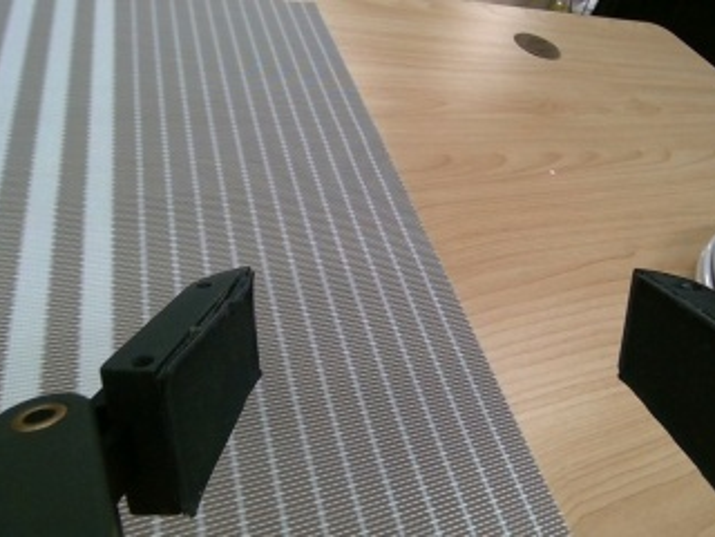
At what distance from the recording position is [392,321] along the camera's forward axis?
0.224 meters

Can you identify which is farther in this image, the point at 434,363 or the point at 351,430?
the point at 434,363

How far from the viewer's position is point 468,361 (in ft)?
0.715

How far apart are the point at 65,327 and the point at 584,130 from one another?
367 mm

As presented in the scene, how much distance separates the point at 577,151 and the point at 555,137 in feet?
0.064

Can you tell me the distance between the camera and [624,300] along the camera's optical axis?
262 millimetres

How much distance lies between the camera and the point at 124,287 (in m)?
0.210

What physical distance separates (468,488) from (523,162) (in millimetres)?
227

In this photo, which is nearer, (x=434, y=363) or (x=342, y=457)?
(x=342, y=457)

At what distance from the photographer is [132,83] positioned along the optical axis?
0.296 metres

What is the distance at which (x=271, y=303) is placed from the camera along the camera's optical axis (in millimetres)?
218

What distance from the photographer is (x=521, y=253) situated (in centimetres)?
27.0

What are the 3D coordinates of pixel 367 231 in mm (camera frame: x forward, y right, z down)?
(257, 6, -19)

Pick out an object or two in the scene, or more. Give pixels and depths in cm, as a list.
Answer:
- placemat [202, 168]: 26.2 cm

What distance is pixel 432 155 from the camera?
1.022ft

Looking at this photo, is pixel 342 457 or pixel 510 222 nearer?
pixel 342 457

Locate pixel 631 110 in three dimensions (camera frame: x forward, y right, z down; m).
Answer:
(0.412, 0.245, -0.141)
